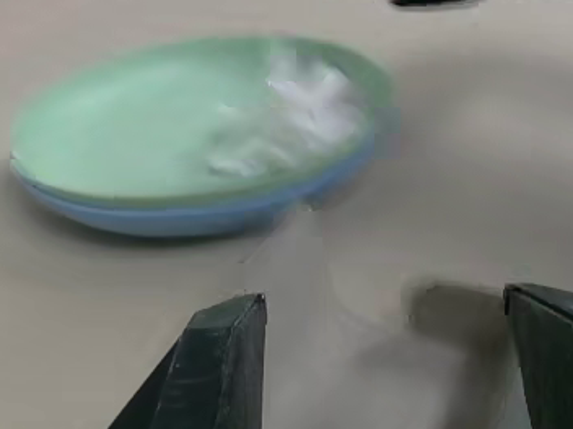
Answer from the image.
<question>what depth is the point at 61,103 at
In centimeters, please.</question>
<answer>It's roughly 37.4 centimeters from the lens.</answer>
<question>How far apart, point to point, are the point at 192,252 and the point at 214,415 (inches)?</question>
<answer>Just about 8.6 inches.</answer>
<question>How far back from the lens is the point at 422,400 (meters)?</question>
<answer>Around 0.203 meters.</answer>
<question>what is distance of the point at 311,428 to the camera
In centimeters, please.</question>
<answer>I'd estimate 20.2 centimeters.</answer>
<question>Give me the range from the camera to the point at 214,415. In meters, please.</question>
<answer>About 0.066 meters.</answer>
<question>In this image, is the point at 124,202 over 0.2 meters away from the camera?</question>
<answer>Yes</answer>
